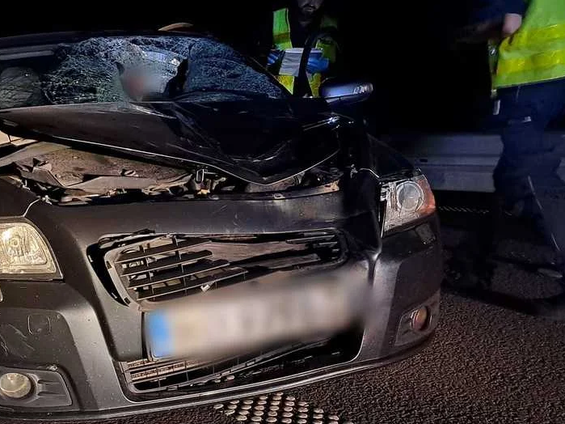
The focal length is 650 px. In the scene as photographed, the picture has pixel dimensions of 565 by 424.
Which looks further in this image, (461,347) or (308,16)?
(308,16)

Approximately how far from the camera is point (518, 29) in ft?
10.8

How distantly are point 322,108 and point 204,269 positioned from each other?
1.35 m

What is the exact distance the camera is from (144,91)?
3.29 meters

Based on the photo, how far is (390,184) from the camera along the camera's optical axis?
2.36 m

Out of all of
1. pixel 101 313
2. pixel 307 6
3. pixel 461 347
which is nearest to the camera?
pixel 101 313

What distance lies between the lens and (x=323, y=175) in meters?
2.30

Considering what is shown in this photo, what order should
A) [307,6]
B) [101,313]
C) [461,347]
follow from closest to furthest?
[101,313]
[461,347]
[307,6]

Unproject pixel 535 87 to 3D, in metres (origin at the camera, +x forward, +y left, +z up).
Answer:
(3.33, -1.25, 0.62)

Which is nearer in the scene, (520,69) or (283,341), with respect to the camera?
(283,341)

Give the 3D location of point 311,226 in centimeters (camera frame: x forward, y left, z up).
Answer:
(208, -9, -5)

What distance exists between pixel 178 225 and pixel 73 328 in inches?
16.7

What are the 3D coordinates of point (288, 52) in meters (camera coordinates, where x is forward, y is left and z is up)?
(4.81, -0.04, 1.17)

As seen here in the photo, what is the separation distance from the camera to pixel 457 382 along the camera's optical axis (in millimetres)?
2607

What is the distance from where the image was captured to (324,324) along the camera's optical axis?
6.78 ft

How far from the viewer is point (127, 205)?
196 cm

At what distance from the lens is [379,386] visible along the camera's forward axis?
2.60 metres

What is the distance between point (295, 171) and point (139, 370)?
0.83m

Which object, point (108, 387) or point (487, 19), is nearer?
point (108, 387)

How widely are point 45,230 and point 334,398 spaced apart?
1.29 m

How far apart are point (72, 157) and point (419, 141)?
4.35 m

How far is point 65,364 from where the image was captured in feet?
6.01

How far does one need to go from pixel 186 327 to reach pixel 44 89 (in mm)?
1820
